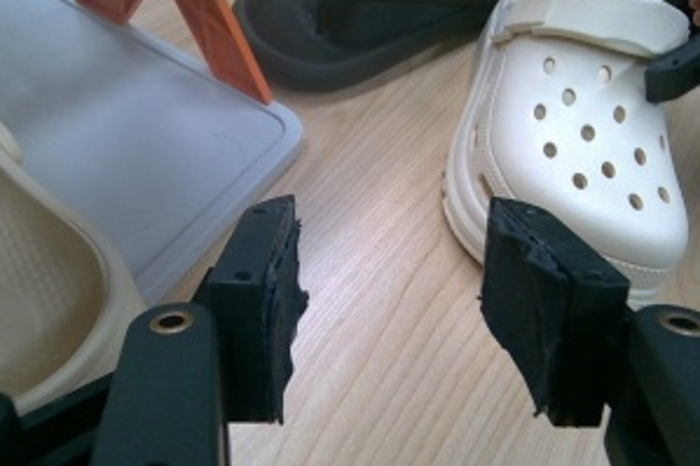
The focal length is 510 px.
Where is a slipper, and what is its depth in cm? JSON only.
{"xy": [560, 146], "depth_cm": 23.5}
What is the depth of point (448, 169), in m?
0.283
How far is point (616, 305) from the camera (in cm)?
7.3
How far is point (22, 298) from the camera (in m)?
0.166
